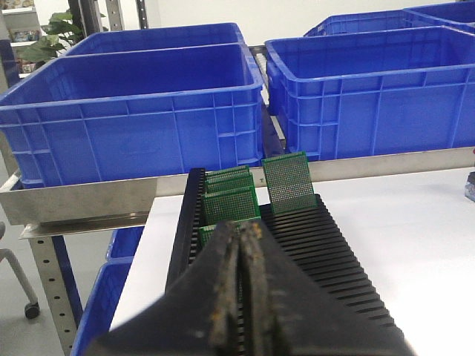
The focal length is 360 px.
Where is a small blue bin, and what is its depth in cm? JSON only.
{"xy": [213, 33], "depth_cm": 108.5}
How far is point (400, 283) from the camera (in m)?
0.384
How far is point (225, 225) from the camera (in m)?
0.115
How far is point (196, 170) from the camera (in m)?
0.468
